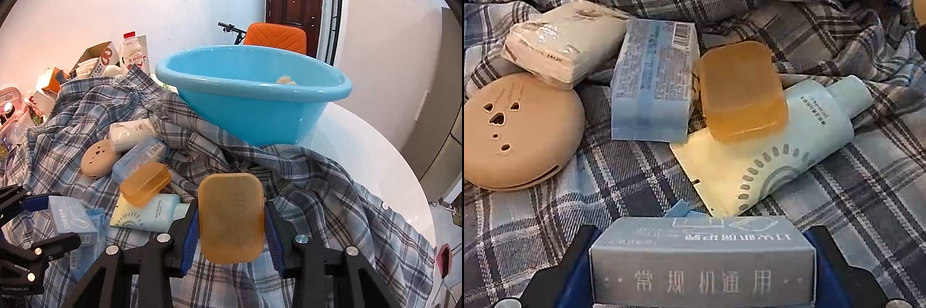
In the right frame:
Could you tell me the width of the blue packet at pixel [654, 77] in inches? Roughly is fine.
Answer: 2
Between the grey carton at pixel [703, 267] and the tan round case at pixel [513, 130], what's closest to the camera?
Answer: grey carton
Quick one: depth of the blue packet at pixel [654, 77] in inches? Roughly is fine.
Answer: 8
How far is the grey carton at pixel [703, 267] away from the tan round case at pixel [513, 130] in inches? Roughly is fine.
Answer: 6
